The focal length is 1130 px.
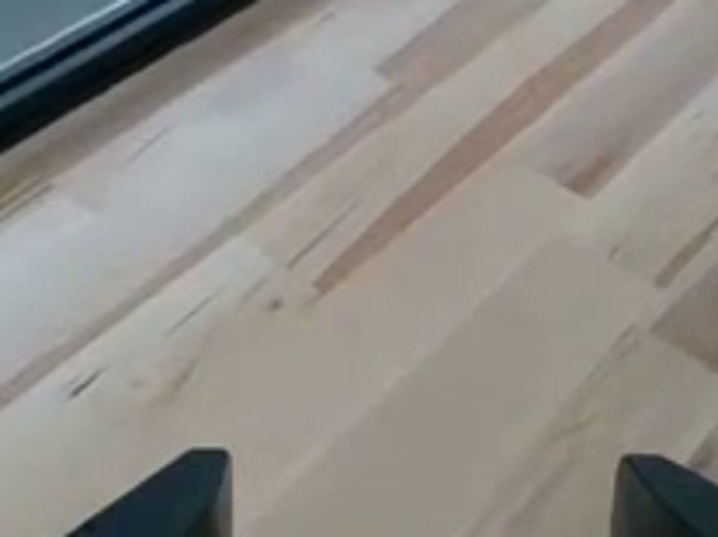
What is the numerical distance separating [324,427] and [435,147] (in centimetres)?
14.8

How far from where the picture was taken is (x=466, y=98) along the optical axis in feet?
1.615

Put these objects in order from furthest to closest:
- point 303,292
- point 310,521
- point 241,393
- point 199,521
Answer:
point 303,292
point 241,393
point 310,521
point 199,521

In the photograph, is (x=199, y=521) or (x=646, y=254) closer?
(x=199, y=521)

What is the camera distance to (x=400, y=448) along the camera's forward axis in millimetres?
367

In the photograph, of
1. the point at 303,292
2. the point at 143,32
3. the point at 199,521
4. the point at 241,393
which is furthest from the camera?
the point at 143,32

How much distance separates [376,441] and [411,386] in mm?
26

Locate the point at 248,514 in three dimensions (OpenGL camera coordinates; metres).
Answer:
(-0.035, -0.077, -0.347)

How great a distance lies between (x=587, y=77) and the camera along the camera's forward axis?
1.673ft

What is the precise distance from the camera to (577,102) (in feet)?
1.631

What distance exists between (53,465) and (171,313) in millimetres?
72

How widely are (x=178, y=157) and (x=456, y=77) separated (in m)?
0.132

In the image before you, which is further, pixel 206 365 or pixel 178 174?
pixel 178 174

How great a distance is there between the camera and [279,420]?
1.216 feet

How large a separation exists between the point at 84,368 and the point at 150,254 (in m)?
0.056

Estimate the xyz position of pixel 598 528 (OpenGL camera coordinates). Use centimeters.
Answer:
(7.5, -8.2, -35.3)

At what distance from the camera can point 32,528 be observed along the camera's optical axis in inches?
13.32

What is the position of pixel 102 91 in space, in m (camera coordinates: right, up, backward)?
(-0.108, 0.074, -0.474)

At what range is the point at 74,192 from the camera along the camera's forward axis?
433mm

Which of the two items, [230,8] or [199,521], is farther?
[230,8]

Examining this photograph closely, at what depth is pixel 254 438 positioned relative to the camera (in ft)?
1.200

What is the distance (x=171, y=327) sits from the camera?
393 mm

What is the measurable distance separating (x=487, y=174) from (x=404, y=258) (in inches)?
2.36
